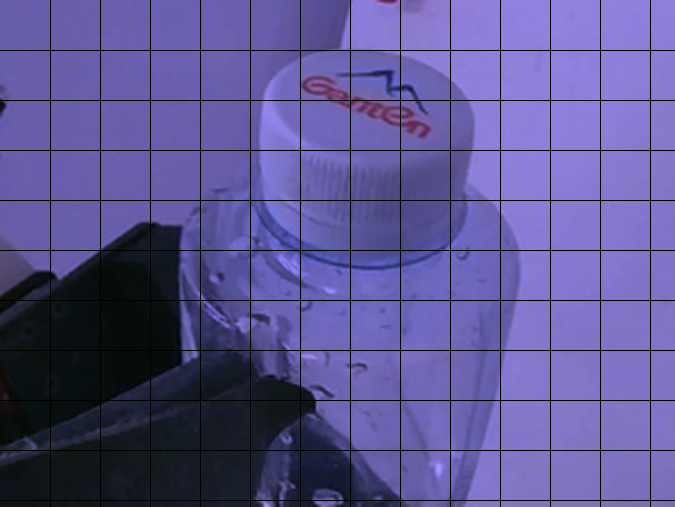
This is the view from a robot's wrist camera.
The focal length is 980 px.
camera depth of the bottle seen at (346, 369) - 14.7 centimeters
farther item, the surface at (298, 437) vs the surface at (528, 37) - the surface at (528, 37)
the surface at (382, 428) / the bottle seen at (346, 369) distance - 1.5 centimeters
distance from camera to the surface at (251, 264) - 15.1 centimeters
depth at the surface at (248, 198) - 15.7 centimeters
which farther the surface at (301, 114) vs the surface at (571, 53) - the surface at (571, 53)
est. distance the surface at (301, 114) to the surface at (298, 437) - 5.1 centimeters
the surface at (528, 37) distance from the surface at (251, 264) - 50.8 centimeters
